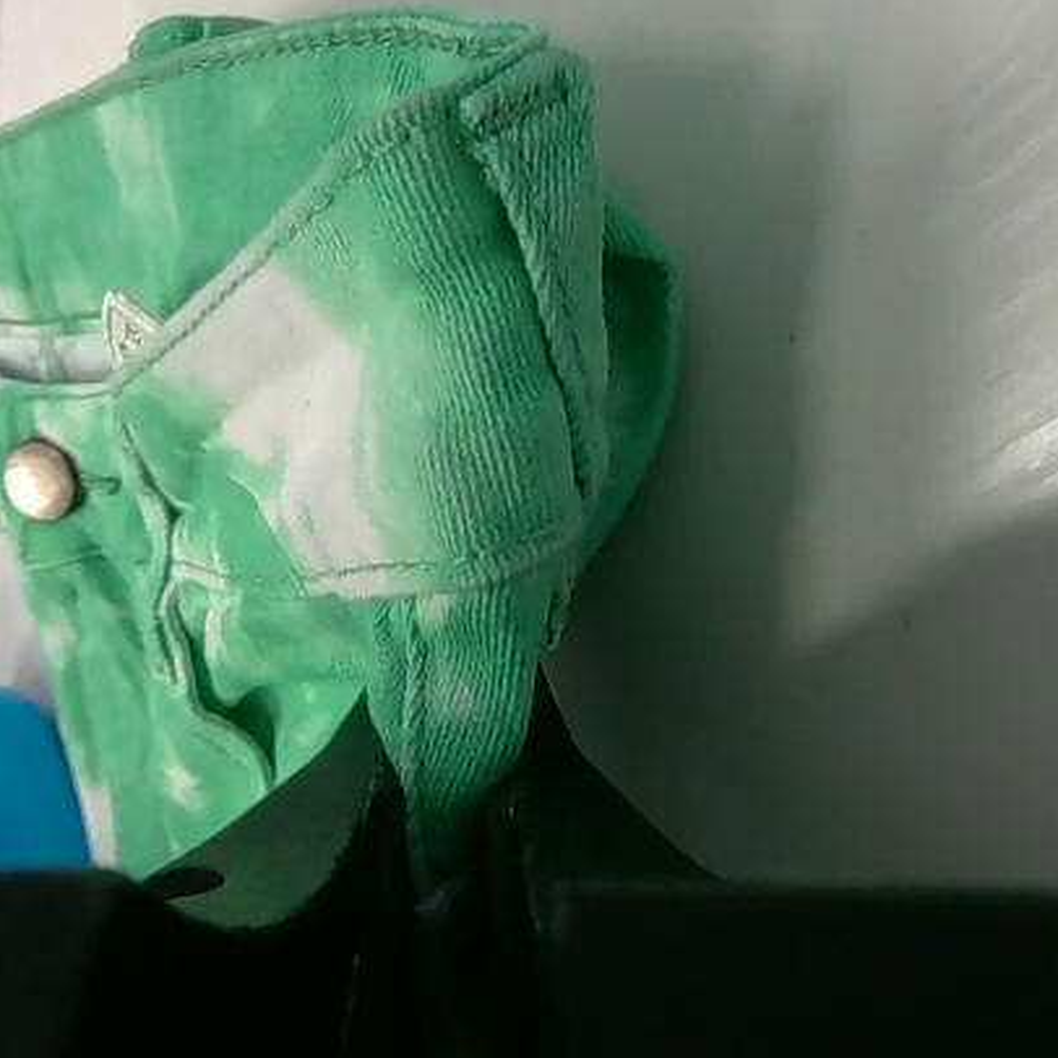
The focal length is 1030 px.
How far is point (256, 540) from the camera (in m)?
0.140
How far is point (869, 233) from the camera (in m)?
0.101
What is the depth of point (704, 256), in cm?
11.9
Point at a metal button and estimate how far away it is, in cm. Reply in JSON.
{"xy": [37, 478], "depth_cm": 19.8}
